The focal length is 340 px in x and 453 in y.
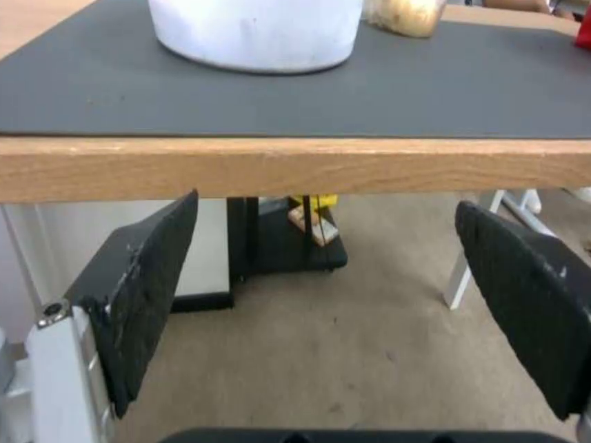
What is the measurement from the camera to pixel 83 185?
0.562 ft

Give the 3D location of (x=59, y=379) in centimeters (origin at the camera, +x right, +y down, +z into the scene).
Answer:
(-4.6, 2.3, 6.5)

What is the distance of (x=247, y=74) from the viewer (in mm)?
275

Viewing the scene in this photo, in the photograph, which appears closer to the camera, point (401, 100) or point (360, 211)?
point (401, 100)

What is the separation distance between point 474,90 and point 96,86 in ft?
1.030

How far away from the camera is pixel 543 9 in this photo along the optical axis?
1.578 metres

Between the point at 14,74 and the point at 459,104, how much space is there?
33.1 cm

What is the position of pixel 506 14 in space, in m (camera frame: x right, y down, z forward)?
(0.503, -0.371, 0.776)

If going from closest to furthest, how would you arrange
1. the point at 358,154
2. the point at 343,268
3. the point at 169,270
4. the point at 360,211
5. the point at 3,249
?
the point at 169,270, the point at 358,154, the point at 3,249, the point at 343,268, the point at 360,211

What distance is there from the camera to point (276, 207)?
1423mm

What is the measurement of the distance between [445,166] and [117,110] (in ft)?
0.664

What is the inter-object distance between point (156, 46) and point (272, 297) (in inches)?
36.90

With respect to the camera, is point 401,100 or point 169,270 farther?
point 401,100

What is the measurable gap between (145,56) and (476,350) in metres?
1.184

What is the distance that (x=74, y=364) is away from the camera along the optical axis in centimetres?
6.7

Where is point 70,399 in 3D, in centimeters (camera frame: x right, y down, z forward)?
(-4.2, 2.5, 6.3)

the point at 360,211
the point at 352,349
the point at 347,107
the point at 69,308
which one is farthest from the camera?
the point at 360,211

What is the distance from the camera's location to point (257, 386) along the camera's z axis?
95.8 centimetres

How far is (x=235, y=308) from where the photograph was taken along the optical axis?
3.734 ft

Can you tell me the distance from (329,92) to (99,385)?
229mm

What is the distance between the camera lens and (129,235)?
96 millimetres

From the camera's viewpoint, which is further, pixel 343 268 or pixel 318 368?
pixel 343 268

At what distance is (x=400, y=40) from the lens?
43.9 centimetres
